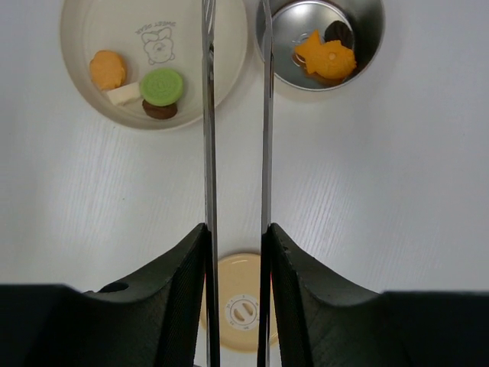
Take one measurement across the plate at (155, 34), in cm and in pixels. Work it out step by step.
Physical size ~ 14.3 cm
Edges: (66, 64), (201, 64)
Size in pixels = 201 - 66 = 135 px
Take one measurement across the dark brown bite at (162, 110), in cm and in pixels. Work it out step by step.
Physical size ~ 3.5 cm
Edges: (144, 109), (176, 112)
Size in pixels = sqrt((176 - 144)**2 + (112 - 109)**2) = 32 px
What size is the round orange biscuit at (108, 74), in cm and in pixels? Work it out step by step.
Physical size ~ 4.0 cm
Edges: (108, 50), (108, 89)
Size in pixels = 89 - 50 = 39 px
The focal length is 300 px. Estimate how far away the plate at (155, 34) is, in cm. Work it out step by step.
Distance from the camera = focal length * physical size / size in pixels = 300 * 14.3 / 135 = 31.8 cm
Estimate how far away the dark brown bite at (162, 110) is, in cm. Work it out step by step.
Distance from the camera = focal length * physical size / size in pixels = 300 * 3.5 / 32 = 32.8 cm
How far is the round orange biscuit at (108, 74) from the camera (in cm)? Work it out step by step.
Distance from the camera = focal length * physical size / size in pixels = 300 * 4.0 / 39 = 30.8 cm
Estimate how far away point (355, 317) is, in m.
0.043
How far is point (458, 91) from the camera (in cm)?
32.0
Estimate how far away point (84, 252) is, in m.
0.356
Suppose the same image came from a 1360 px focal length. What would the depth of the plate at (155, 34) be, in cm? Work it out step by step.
Distance from the camera = focal length * physical size / size in pixels = 1360 * 14.3 / 135 = 144.1 cm
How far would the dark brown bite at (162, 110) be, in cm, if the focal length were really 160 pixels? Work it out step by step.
Distance from the camera = focal length * physical size / size in pixels = 160 * 3.5 / 32 = 17.5 cm
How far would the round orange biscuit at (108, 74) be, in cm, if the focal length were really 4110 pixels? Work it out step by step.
Distance from the camera = focal length * physical size / size in pixels = 4110 * 4.0 / 39 = 421.5 cm
